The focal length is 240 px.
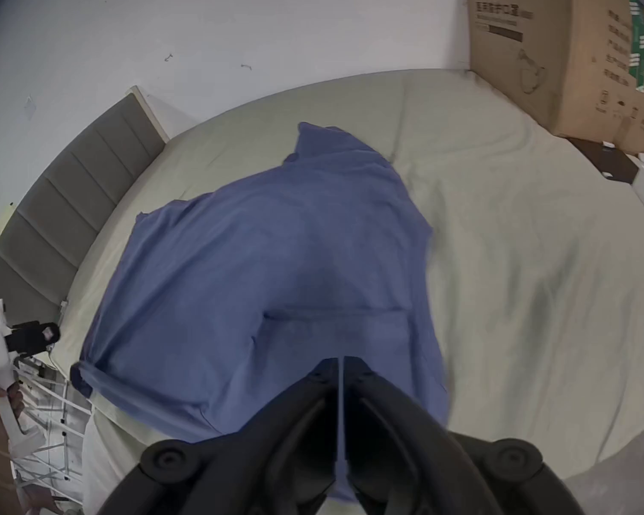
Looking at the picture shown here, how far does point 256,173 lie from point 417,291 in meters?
0.401

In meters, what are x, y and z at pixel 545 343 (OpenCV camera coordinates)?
(0.231, 0.089, 0.169)

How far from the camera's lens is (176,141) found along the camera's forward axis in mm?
950

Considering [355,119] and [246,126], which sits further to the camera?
[246,126]

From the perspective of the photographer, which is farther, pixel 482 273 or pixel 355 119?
pixel 355 119

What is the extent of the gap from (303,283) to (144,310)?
0.943ft

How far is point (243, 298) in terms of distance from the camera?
0.969 feet

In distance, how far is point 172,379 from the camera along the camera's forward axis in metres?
0.255

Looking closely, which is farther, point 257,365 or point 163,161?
point 163,161

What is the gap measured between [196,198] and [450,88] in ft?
2.516

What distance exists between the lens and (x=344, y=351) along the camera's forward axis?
0.222 meters

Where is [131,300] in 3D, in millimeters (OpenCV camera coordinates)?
(-347, 76, 353)

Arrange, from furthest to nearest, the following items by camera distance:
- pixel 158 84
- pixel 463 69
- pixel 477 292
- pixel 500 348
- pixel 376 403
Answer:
pixel 158 84, pixel 463 69, pixel 477 292, pixel 500 348, pixel 376 403

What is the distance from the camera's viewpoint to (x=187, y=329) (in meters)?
0.295

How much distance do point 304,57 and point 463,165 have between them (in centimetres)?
83.7

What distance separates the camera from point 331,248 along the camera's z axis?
29.6 cm

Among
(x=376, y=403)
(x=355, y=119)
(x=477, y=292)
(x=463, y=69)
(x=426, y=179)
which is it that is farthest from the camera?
(x=463, y=69)

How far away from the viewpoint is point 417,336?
21.6cm

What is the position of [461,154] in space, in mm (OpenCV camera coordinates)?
(242, -184, 357)

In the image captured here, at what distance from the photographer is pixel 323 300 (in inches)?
10.31

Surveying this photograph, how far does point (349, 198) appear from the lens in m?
0.336

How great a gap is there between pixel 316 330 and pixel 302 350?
0.084ft

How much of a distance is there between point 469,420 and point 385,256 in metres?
0.197
